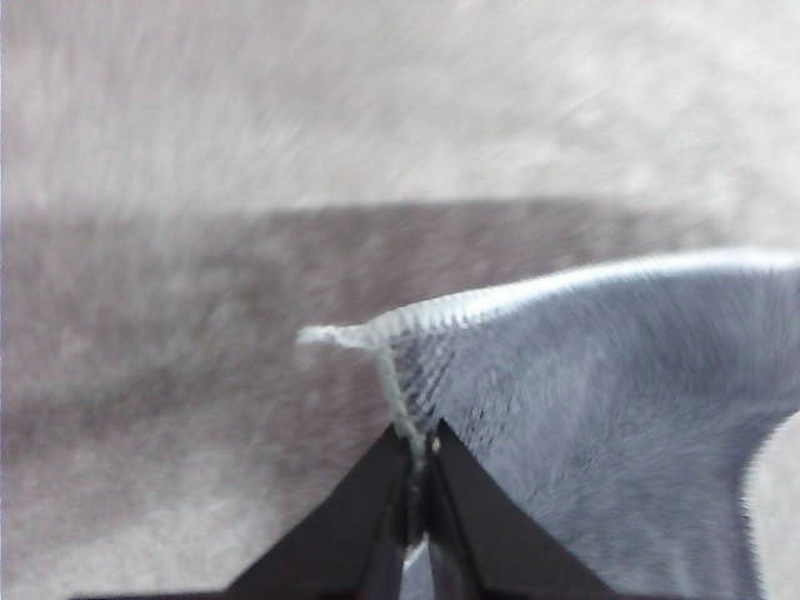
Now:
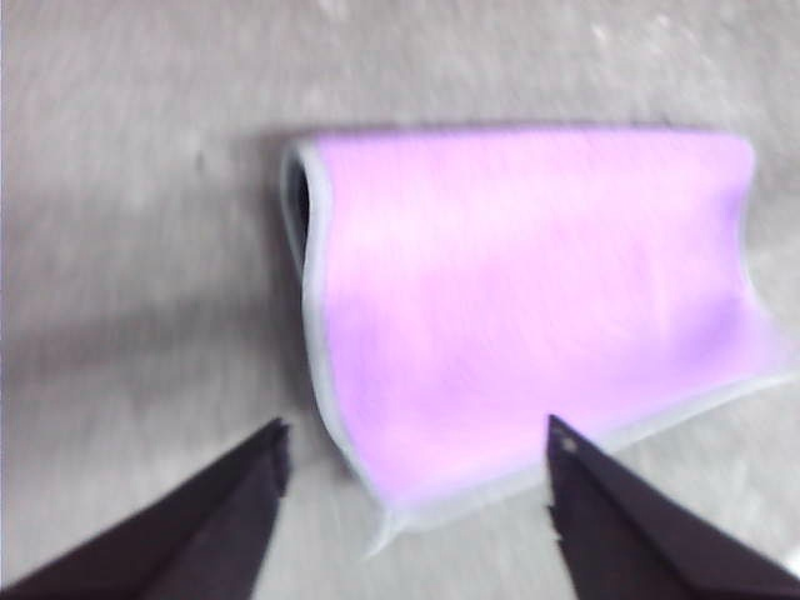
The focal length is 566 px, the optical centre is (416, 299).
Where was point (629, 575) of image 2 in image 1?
on the gripper
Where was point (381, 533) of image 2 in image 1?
out of view
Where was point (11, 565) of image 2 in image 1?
out of view
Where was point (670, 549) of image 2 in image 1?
on the gripper
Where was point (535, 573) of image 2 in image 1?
out of view
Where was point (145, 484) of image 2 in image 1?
out of view
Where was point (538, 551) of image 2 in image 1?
out of view
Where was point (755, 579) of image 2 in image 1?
on the gripper
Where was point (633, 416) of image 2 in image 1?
out of view
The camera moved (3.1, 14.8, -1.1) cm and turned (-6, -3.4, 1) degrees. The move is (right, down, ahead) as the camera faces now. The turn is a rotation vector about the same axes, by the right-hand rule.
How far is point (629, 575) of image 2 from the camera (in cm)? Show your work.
Same point in image 1: it moves with the camera, so can't triangulate
Depth: about 8.5 cm
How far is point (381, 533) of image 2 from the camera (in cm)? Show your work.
Same point in image 1: out of view, so can't triangulate
Depth: about 19.2 cm
